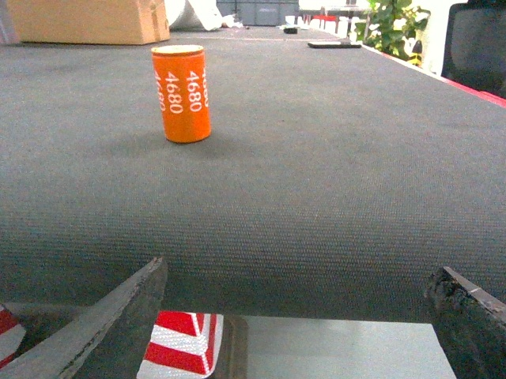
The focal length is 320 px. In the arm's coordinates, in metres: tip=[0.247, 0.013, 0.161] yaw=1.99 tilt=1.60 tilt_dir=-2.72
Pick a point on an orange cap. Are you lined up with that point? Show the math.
Orange cap: at (181, 93)
Where the gripper would land if it went straight down: (280, 358)
Gap right in the picture ~ -0.081 m
Gap up in the picture ~ 0.214 m
Picture right, in the arm's axes = (cos(yaw), sin(yaw)) = (cos(1.99), sin(1.99)) = (-0.407, 0.913)
Picture up, in the arm's axes = (-sin(yaw), cos(yaw)) = (-0.913, -0.407)
Move = gap right * picture right + gap up * picture up = -0.081 * (-0.407, 0.913) + 0.214 * (-0.913, -0.407) = (-0.162, -0.161) m
Goal = tip + move = (0.247, 0.013) + (-0.162, -0.161) = (0.085, -0.148) m
Distance to move = sqrt((-0.162)**2 + (-0.161)**2) = 0.228 m
Lined up (within 0.02 m)? 0.228 >= 0.02, so no
